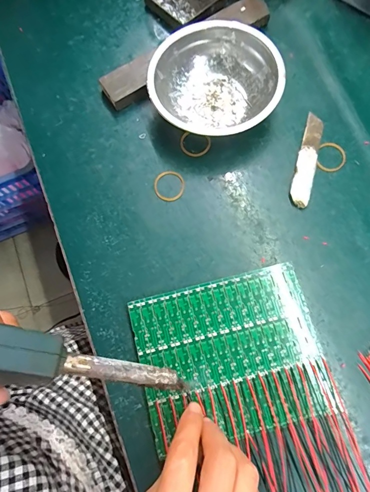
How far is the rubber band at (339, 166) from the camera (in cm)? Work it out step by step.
Opposite edges: (331, 142), (331, 173)
Real size across the view ≈ 3.0 cm
Apparent size = 173 - 142 = 31 px
Focal length ≈ 330 px
Depth = focal length * real size / apparent size = 330 * 3.0 / 31 = 31.9 cm
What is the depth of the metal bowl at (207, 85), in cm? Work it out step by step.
Opposite edges: (146, 78), (285, 78)
Real size across the view ≈ 14.0 cm
Apparent size = 285 - 146 = 139 px
Depth = focal length * real size / apparent size = 330 * 14.0 / 139 = 33.2 cm
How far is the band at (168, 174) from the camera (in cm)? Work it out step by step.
Opposite edges: (169, 170), (169, 202)
Real size across the view ≈ 3.2 cm
Apparent size = 202 - 170 = 32 px
Depth = focal length * real size / apparent size = 330 * 3.2 / 32 = 33.0 cm
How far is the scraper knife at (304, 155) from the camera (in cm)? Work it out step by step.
Opposite edges: (316, 116), (297, 207)
Real size across the view ≈ 9.3 cm
Apparent size = sqrt((316 - 297)^2 + (207 - 116)^2) = 93 px
Depth = focal length * real size / apparent size = 330 * 9.3 / 93 = 33.0 cm
